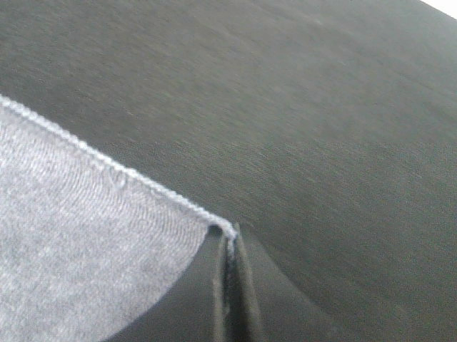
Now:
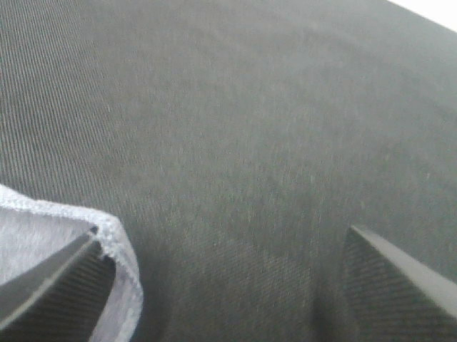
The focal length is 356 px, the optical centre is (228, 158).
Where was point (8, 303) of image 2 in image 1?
on the gripper
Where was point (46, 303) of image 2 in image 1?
on the gripper
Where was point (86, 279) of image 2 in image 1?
on the gripper
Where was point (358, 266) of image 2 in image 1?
on the gripper
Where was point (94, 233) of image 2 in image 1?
on the gripper
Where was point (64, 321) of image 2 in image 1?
on the gripper
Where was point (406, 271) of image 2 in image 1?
on the gripper
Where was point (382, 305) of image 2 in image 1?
on the gripper
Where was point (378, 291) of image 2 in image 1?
on the gripper
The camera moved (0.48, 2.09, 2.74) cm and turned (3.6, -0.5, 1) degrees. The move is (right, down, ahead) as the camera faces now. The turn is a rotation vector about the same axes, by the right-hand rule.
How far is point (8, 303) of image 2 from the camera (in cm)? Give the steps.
Match in image 1: it moves with the camera, so can't triangulate
Estimated depth ≈ 7.2 cm
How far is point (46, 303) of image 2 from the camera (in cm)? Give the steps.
Match in image 1: it moves with the camera, so can't triangulate
Estimated depth ≈ 7.7 cm
